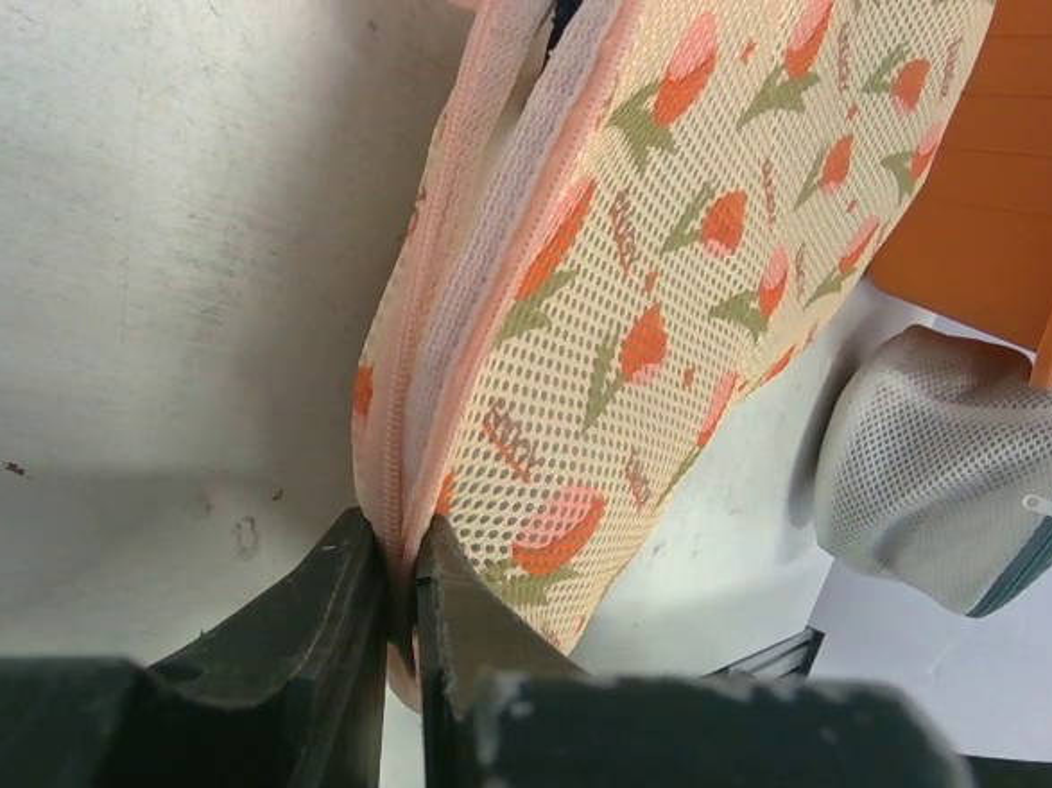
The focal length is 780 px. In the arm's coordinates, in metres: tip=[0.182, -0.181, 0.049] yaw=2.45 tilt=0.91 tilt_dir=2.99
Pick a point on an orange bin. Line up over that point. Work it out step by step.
Orange bin: pixel (1013, 240)
Where the gripper would land: (270, 459)
Gap right in the image ≈ 0.388 m
Gap up in the image ≈ 0.000 m
Image right, in the arm's axes = (cos(yaw), sin(yaw)) = (cos(2.45), sin(2.45)) = (-0.770, 0.638)
Image up, in the arm's axes = (-sin(yaw), cos(yaw)) = (-0.638, -0.770)
Move = gap right × image right + gap up × image up = 0.388 × (-0.770, 0.638) + 0.000 × (-0.638, -0.770) = (-0.299, 0.248) m
Target = tip + move = (0.182, -0.181) + (-0.299, 0.248) = (-0.117, 0.067) m
Length of the move = √((-0.299)² + 0.248²) = 0.388 m
Lined up before moving (within 0.02 m)? 0.388 ≥ 0.02, so no
